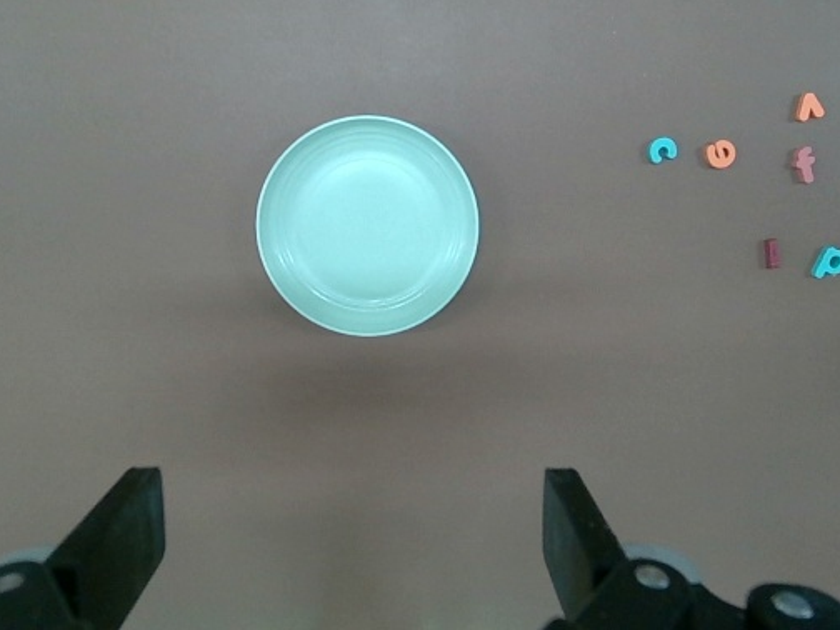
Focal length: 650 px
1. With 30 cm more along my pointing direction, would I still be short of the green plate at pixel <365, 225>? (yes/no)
yes
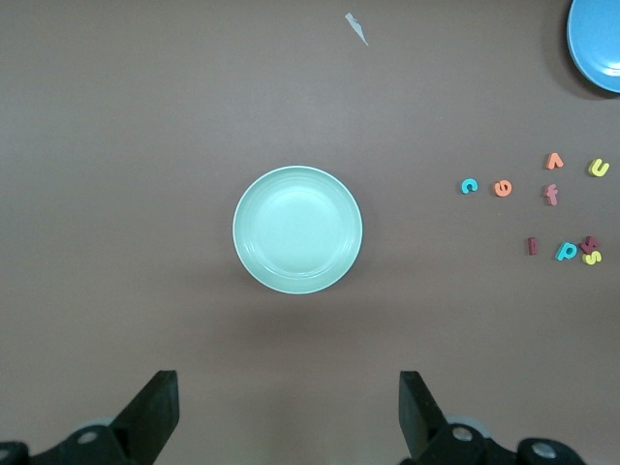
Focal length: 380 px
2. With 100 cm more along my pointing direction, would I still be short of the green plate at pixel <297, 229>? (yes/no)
no
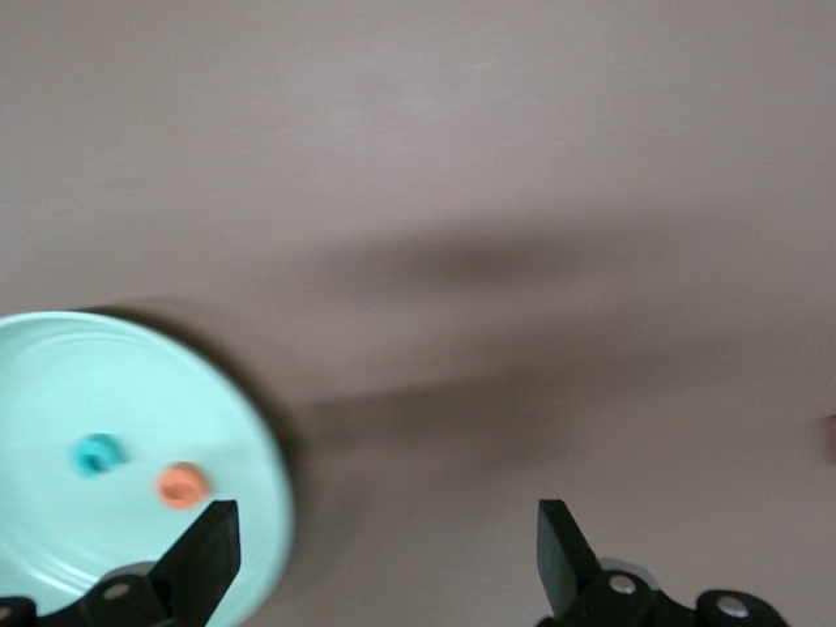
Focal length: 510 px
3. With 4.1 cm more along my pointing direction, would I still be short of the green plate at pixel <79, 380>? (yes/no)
yes
